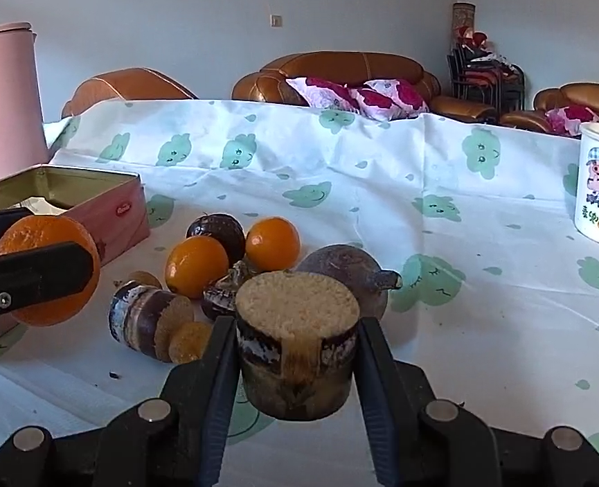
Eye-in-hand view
**Question:** How far apart, point to point, are the stiff sugarcane stub near 296,351 and pixel 369,355? (in centimeters)
**Answer:** Approximately 1.7 centimeters.

**Question:** How far is the stiff sugarcane stub near 296,351 from where the picture was taken? (in centimeters)
**Answer:** That's 9.9 centimeters.

**Question:** What's the depth to pixel 557,235? (in centimeters)
**Answer:** 32.5 centimeters from the camera.

**Question:** Can you estimate how far pixel 426,51 is from pixel 80,286? (in centimeters)
**Answer:** Approximately 450.7 centimeters.

**Question:** What's the range from the camera to pixel 426,51? (in centimeters)
**Answer:** The camera is 393.3 centimeters from pixel 426,51.

**Question:** Which of pixel 80,286 or pixel 461,83 is the shorter distance from the camera?
**Answer:** Pixel 80,286 is closer.

**Question:** What's the range from the camera to pixel 469,155? (in centimeters)
**Answer:** I'd estimate 43.1 centimeters.

**Question:** Pixel 476,50 or pixel 369,355, farther from camera?
**Answer:** Pixel 476,50 is farther.

